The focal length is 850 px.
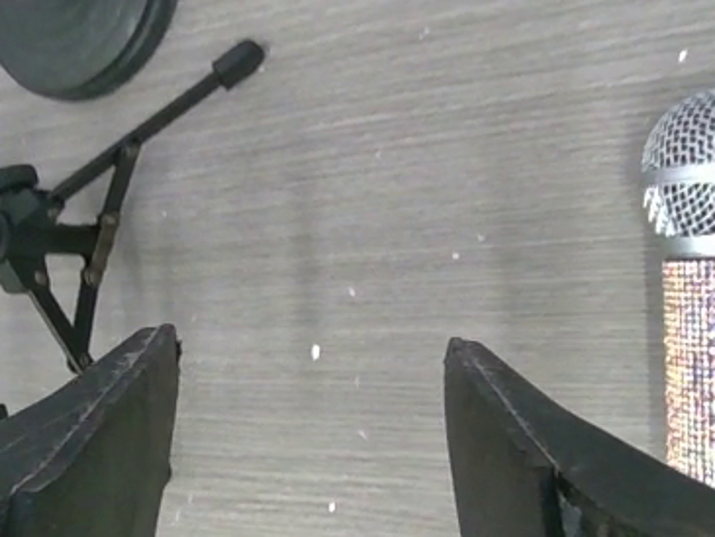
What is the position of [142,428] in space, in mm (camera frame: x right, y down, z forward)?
(-32, 24, 124)

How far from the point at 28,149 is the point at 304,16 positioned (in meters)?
0.16

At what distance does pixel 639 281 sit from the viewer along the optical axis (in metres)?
0.29

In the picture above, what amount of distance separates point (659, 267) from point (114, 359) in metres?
0.21

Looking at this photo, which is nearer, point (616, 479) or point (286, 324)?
point (616, 479)

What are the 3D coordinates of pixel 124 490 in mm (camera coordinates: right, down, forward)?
(-32, 30, 114)

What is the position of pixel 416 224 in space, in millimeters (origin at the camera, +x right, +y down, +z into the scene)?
(22, -17, 323)

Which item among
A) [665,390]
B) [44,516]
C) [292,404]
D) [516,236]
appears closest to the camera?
[44,516]

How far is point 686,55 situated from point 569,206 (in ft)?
0.20

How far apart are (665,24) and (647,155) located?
0.06 meters

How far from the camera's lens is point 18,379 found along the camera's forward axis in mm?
412

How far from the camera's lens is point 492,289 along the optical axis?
0.31 metres

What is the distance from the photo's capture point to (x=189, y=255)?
36.9 centimetres

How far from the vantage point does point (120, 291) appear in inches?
15.14

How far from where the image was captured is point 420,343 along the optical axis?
1.059 ft

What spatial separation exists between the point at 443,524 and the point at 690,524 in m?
0.26

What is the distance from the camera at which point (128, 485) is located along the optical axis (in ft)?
0.38

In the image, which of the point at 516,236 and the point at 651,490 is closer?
the point at 651,490

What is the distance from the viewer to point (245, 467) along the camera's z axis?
35.5 centimetres

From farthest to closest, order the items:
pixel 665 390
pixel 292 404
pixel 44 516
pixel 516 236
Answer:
pixel 292 404 → pixel 516 236 → pixel 665 390 → pixel 44 516

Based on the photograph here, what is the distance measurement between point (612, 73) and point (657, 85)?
0.01 m

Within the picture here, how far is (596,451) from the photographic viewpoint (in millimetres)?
93

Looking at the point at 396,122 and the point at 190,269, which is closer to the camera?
the point at 396,122
